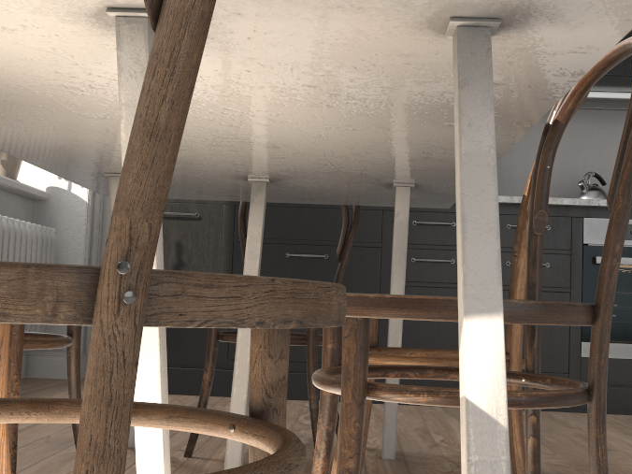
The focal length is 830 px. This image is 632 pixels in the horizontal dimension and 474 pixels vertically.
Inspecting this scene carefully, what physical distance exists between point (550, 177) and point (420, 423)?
1.92 m

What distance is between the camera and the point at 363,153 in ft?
5.66

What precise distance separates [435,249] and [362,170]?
1856 mm

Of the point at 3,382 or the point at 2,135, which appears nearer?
the point at 3,382

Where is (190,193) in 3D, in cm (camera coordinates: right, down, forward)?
(-38, -13, 251)

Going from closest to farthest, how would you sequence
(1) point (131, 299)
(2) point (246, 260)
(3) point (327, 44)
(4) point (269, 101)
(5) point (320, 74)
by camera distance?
(1) point (131, 299)
(3) point (327, 44)
(5) point (320, 74)
(4) point (269, 101)
(2) point (246, 260)

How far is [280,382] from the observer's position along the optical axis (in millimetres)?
697

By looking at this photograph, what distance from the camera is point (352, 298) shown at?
101 cm

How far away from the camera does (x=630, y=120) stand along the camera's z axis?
1060mm

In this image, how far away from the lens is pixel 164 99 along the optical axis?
385 millimetres

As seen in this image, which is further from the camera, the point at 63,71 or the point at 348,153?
the point at 348,153

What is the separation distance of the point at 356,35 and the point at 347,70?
0.49ft

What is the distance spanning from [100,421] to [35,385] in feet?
12.3

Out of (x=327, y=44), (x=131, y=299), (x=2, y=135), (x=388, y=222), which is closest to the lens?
(x=131, y=299)

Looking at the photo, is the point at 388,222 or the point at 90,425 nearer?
the point at 90,425

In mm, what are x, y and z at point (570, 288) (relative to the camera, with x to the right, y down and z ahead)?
(1139, 230, 3695)

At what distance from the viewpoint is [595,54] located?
1.00 metres

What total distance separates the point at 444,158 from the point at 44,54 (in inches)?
35.4

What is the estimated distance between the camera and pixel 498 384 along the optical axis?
2.39ft

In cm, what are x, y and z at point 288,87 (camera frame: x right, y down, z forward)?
(-4, -22, 122)

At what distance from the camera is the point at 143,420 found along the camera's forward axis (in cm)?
74

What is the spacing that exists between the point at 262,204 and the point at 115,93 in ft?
2.77

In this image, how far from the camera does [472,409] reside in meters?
0.72
